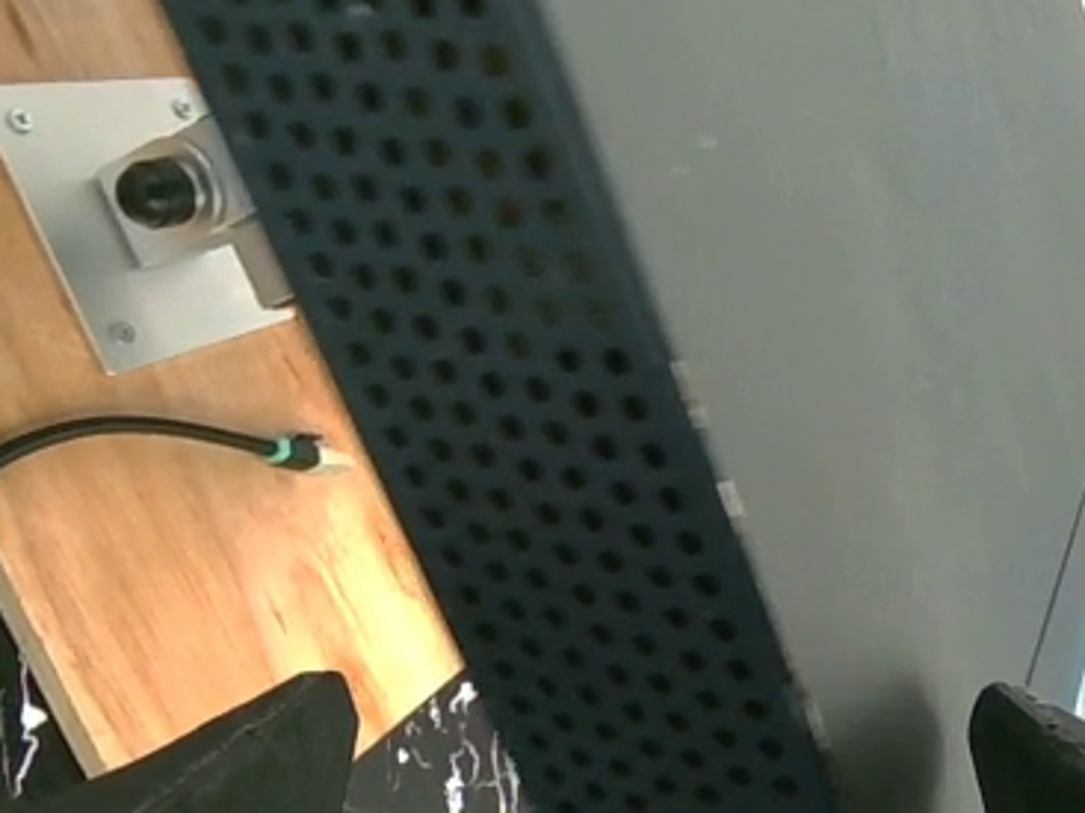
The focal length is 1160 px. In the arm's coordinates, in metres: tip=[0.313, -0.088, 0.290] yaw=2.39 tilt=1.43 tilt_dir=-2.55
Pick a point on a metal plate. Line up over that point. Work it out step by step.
Metal plate: at (57, 134)
Where the gripper would land: (661, 710)
Offset right in the picture ≈ 0.021 m, after correcting for the viewing angle (in raw pixels, the point is left of the landing spot)
Offset up in the picture ≈ 0.253 m
Picture right, in the arm's axes = (cos(yaw), sin(yaw)) = (cos(2.39), sin(2.39)) = (-0.731, 0.683)
Picture up, in the arm's axes = (-sin(yaw), cos(yaw)) = (-0.683, -0.731)
Move = offset right × picture right + offset up × picture up = 0.021 × (-0.731, 0.683) + 0.253 × (-0.683, -0.731) = (-0.188, -0.171) m
Target = tip + move = (0.313, -0.088) + (-0.188, -0.171) = (0.125, -0.259) m
Distance to move = √((-0.188)² + (-0.171)²) = 0.254 m
Lined up already (within 0.02 m)? 0.254 ≥ 0.02, so no
